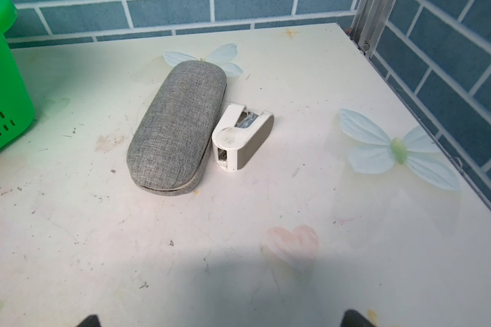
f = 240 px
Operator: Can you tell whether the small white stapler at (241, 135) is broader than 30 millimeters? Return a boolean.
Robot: True
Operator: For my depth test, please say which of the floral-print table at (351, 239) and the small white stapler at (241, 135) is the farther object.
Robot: small white stapler
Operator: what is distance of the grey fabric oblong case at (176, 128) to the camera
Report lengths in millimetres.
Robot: 199
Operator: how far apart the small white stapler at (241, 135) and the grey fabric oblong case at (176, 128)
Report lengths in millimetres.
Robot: 54
